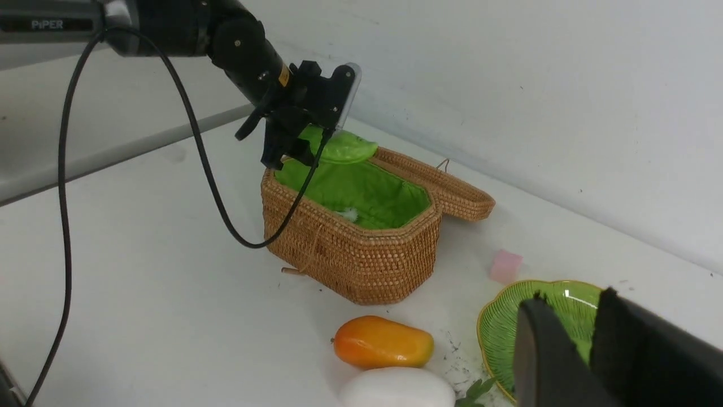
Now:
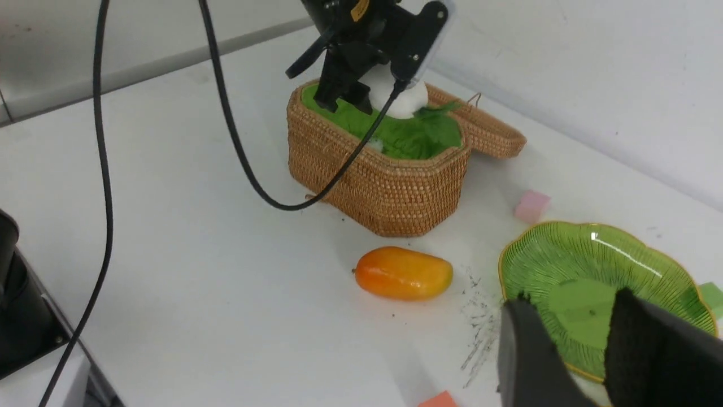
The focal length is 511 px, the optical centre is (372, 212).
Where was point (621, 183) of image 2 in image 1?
[590, 239]
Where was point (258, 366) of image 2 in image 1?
out of view
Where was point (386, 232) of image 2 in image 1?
[364, 300]
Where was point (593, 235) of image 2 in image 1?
[566, 292]
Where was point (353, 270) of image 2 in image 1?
[332, 341]
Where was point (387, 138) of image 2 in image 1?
[361, 206]
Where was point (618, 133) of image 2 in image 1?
[582, 191]
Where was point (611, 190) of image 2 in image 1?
[581, 246]
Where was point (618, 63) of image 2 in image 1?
[574, 126]
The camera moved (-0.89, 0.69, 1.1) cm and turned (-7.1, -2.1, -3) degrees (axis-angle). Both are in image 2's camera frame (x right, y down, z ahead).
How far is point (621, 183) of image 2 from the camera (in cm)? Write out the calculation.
In image 1: (590, 239)
Lens distortion: small
Without the rotation = (590, 239) rotated by (7.1, 2.1, 3) degrees = (612, 188)
Shift in x = 612 - 621 = -9 px, too small to triangulate
Depth ≈ 84.4 cm
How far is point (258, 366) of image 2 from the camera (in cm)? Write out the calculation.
In image 1: out of view, so can't triangulate
Depth ≈ 56.4 cm
